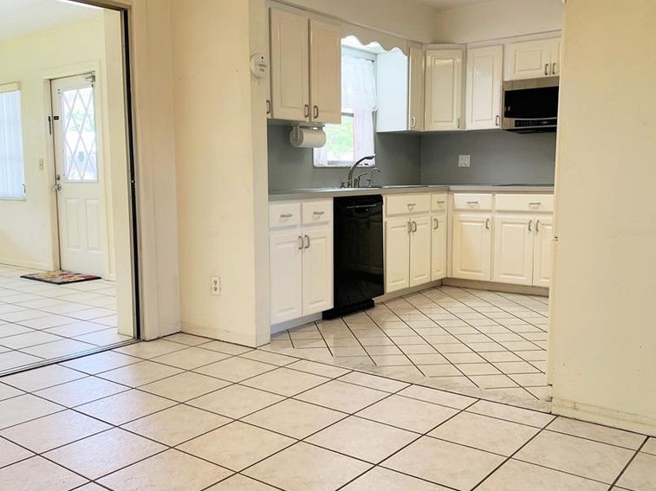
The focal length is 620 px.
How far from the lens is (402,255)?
5.00m

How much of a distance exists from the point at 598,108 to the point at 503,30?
3.45 m

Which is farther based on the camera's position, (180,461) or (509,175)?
(509,175)

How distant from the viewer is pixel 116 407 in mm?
2654

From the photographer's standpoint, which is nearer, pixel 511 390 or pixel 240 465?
pixel 240 465

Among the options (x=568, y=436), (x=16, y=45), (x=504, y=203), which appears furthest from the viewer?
(x=16, y=45)

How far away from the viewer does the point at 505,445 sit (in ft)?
7.61

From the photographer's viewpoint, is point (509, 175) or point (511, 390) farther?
point (509, 175)

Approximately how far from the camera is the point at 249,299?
11.8ft

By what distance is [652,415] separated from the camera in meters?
2.44

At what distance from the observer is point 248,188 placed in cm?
350

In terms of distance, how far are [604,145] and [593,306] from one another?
632 mm

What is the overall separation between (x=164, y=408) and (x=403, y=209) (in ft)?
9.28

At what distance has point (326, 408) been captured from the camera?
105 inches

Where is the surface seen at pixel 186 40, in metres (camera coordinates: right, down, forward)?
(-0.84, -1.22, 3.68)

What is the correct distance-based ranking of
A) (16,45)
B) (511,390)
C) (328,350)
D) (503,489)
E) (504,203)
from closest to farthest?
(503,489) → (511,390) → (328,350) → (504,203) → (16,45)

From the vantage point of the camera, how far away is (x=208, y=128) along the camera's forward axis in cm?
365

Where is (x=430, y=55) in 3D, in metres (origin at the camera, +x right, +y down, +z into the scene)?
(0.94, -1.75, 5.78)

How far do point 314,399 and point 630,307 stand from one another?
1341 mm

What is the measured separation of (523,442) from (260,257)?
179cm

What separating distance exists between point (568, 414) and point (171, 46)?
116 inches

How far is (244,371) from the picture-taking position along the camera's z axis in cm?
316

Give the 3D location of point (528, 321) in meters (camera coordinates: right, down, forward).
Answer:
(1.34, 0.51, 4.26)
